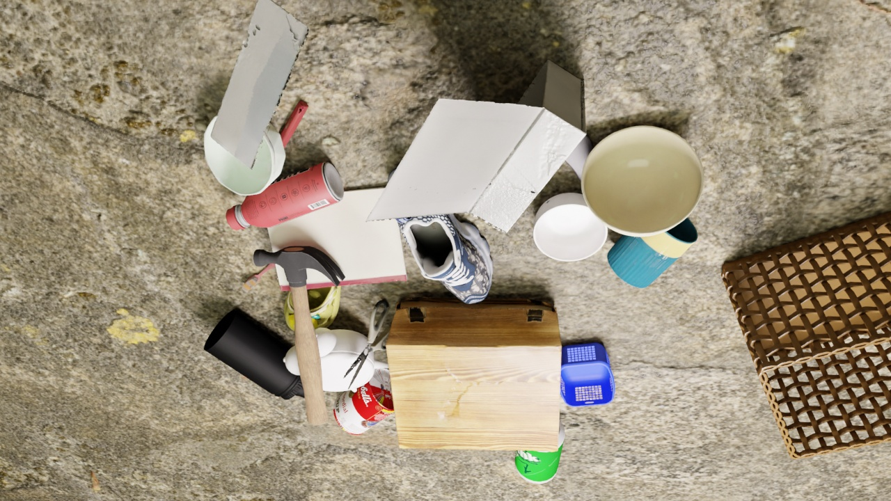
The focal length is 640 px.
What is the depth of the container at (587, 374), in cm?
113.0
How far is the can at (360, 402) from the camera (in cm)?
121.8
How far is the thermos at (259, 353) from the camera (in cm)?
117.0
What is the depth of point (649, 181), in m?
0.814
